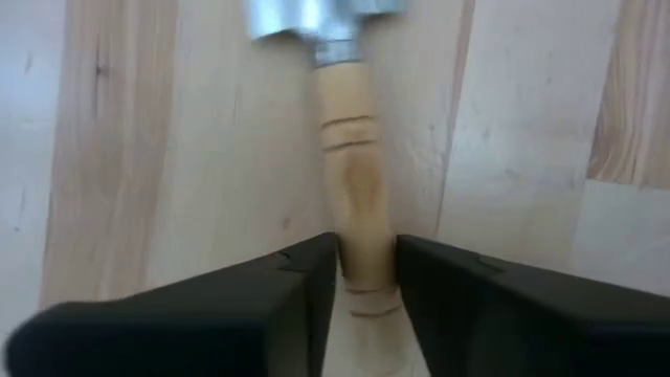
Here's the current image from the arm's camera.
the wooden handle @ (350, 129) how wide 1.8cm
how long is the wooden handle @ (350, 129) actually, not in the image 6.8cm
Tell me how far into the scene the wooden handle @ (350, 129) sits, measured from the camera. 10.3cm
